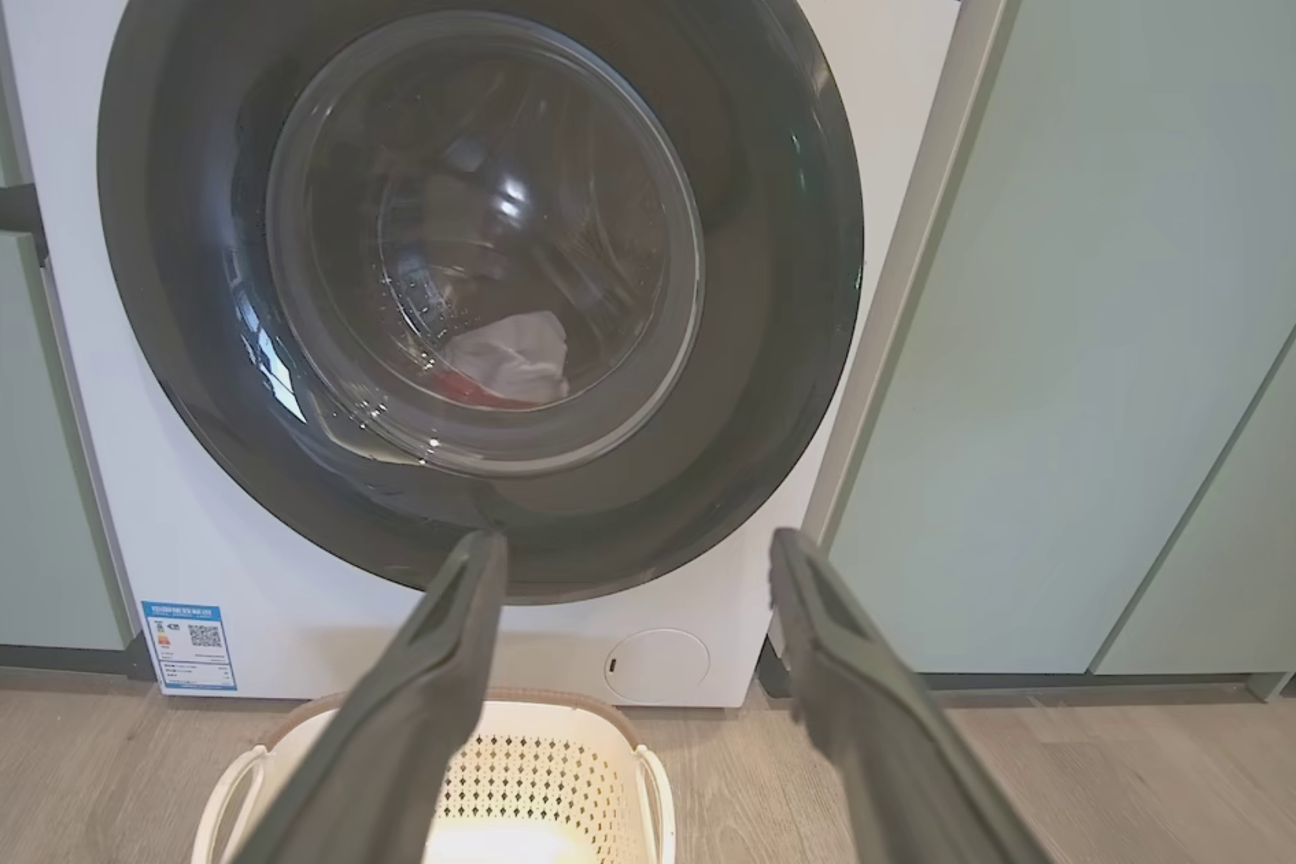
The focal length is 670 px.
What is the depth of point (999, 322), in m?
0.572
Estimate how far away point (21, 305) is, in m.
0.462
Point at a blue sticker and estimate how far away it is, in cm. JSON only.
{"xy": [188, 642], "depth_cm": 62.9}
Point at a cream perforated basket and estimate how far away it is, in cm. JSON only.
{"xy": [554, 807], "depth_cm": 61.2}
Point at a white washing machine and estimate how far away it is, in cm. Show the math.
Position in the image: (469, 231)
Edges: (67, 351), (849, 351)
Apparent size = 849 - 67 = 782 px
True size ≈ 56.0 cm
Distance from the camera = focal length · true size / apparent size = 670 · 56.0 / 782 = 48.0 cm
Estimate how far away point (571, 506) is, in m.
0.554
